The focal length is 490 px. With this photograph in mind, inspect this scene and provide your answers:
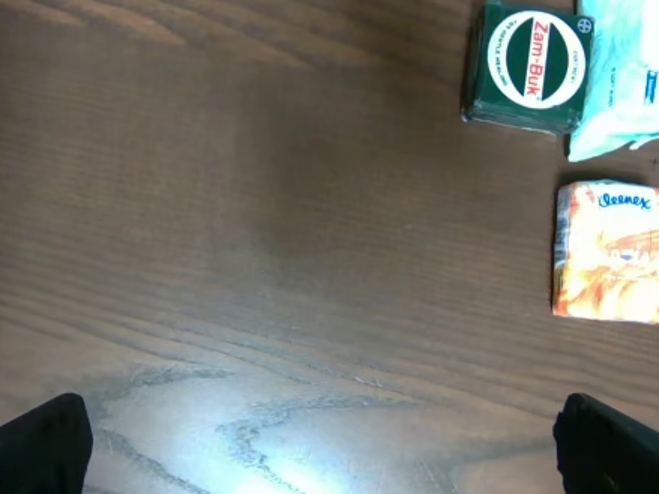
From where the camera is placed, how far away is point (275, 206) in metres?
0.282

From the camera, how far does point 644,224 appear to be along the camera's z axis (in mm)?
260

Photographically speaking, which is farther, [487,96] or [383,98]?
[383,98]

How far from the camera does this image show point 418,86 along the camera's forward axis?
0.955 feet

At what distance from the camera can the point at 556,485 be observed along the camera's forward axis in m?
0.277

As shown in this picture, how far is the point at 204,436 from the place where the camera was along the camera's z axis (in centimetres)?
27.1

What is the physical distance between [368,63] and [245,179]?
0.101 m

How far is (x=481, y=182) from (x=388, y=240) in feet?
0.214

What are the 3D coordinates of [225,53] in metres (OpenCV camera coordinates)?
(-0.062, -0.115, 0.288)

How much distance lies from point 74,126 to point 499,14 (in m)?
0.250

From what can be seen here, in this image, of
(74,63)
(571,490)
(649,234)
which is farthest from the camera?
(74,63)

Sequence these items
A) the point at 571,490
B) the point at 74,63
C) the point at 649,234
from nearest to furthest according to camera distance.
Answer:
the point at 571,490, the point at 649,234, the point at 74,63

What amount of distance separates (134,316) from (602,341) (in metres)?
0.270

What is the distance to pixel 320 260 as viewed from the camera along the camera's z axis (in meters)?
0.281

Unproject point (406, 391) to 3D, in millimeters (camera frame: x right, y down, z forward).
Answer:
(43, 82, 277)

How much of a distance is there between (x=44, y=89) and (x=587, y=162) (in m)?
0.324

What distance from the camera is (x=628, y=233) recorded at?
260 mm

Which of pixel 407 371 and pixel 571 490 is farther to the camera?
pixel 407 371

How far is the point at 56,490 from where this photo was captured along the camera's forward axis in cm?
8.6

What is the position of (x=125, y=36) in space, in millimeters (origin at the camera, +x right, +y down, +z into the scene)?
(-121, -125, 287)

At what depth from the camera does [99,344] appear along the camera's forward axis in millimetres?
272

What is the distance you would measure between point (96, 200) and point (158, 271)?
55 mm
